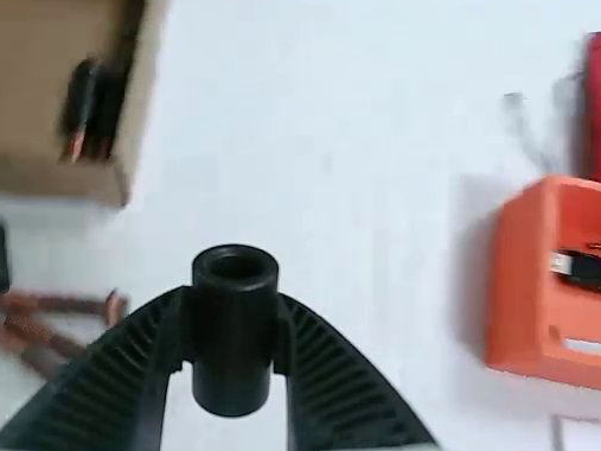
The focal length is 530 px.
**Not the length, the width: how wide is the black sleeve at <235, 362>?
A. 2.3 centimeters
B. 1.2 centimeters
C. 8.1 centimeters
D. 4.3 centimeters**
A. 2.3 centimeters

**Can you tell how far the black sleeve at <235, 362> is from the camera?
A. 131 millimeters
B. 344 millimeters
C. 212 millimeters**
A. 131 millimeters

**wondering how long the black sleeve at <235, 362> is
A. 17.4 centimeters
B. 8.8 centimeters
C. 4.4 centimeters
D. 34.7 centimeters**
C. 4.4 centimeters

